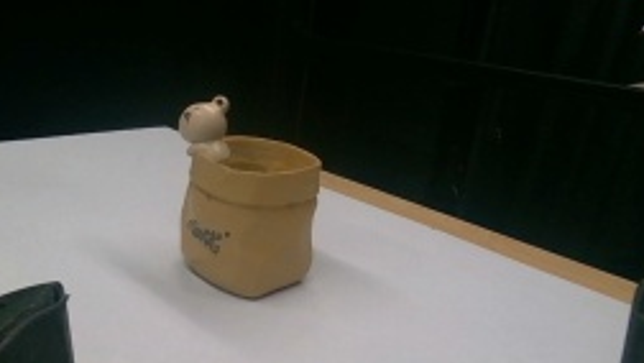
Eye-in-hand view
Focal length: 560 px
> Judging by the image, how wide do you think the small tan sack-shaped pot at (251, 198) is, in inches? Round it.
3
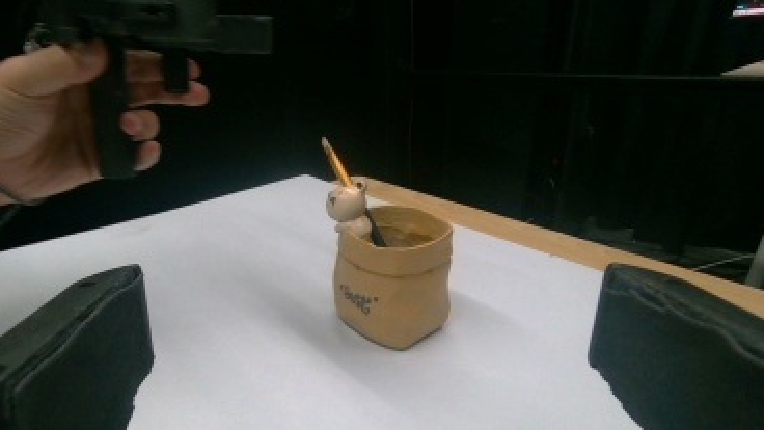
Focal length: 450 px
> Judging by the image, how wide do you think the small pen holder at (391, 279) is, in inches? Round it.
3
